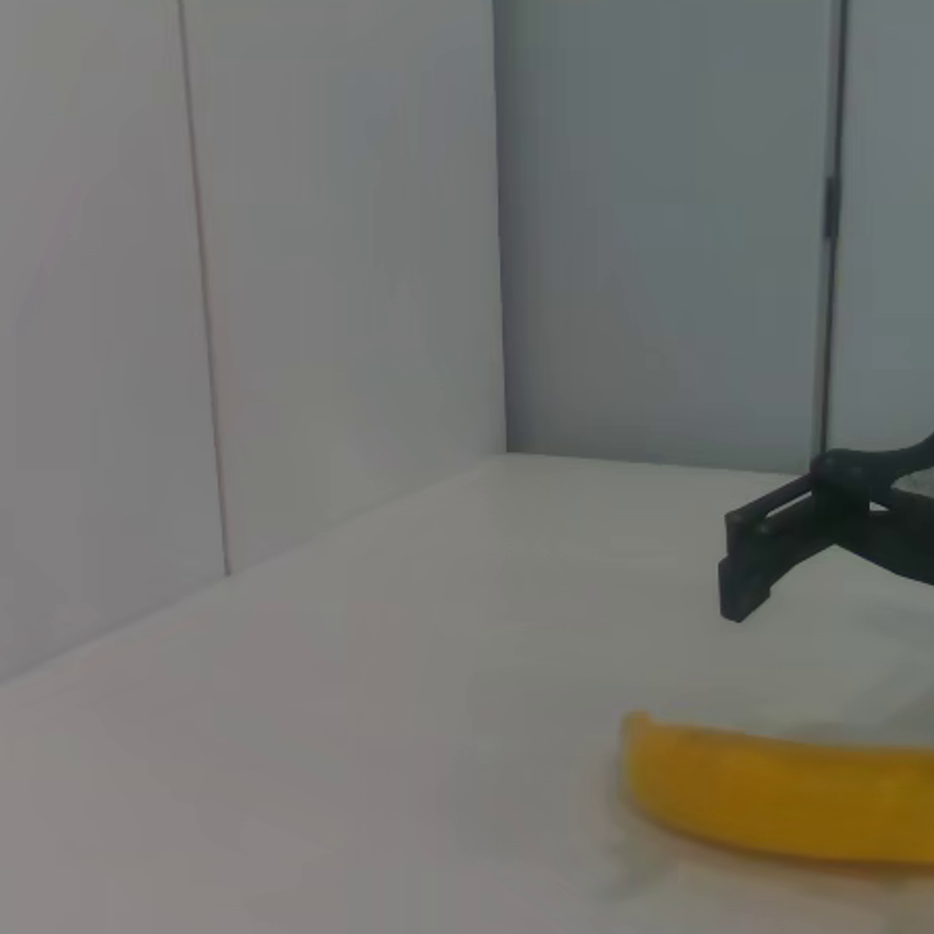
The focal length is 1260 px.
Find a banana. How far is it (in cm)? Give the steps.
Position in the image: (827, 789)
Edge pixels: (810, 860), (821, 744)
Apparent size = sqrt((821 - 810)^2 + (860 - 744)^2) = 117 px
Real size: about 3.8 cm
Depth = focal length * real size / apparent size = 1260 * 3.8 / 117 = 40.9 cm
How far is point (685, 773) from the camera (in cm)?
43.5
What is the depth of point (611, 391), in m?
1.03
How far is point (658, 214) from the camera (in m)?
0.98
